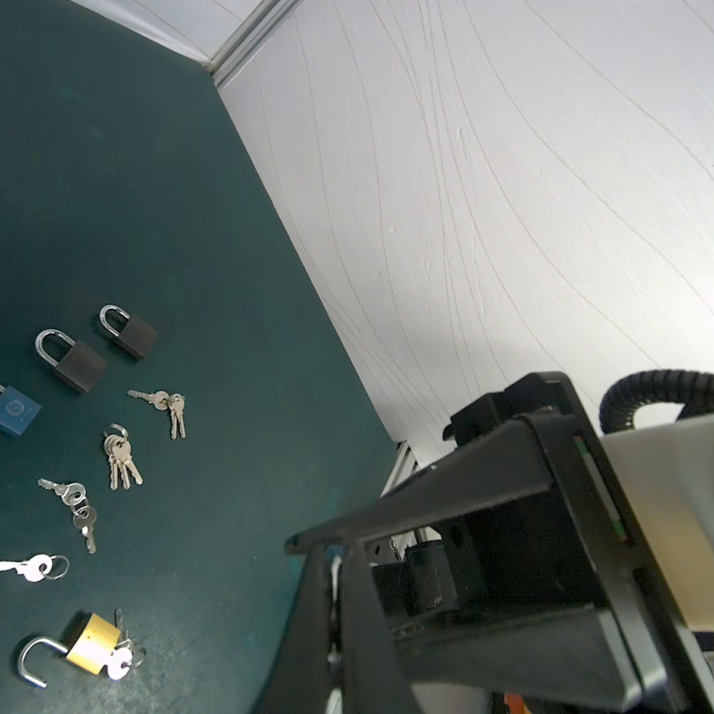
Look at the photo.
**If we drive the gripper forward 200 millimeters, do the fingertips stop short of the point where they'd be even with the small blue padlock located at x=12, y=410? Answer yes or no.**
No.

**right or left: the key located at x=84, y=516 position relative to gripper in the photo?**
Left.

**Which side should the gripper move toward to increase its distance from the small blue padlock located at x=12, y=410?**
Right.

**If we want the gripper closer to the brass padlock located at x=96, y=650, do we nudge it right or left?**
Left.

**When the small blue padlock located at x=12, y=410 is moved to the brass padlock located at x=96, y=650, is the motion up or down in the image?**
Down.

